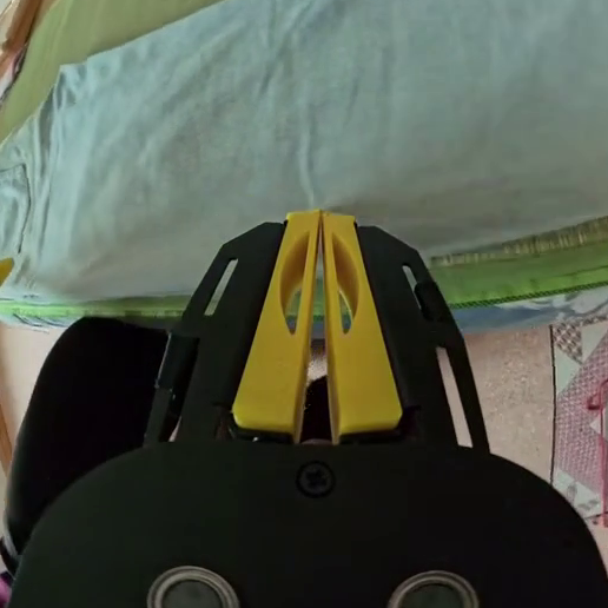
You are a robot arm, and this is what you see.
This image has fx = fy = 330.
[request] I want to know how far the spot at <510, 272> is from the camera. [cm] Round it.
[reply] About 22 cm from the camera.
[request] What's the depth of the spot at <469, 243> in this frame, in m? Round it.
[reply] 0.23 m.
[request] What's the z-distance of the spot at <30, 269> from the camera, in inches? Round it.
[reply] Its depth is about 21 in.
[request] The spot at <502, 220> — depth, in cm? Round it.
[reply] Around 22 cm.
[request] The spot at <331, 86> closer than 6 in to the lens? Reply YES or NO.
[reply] NO
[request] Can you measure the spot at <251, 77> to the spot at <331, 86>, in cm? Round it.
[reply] ~9 cm
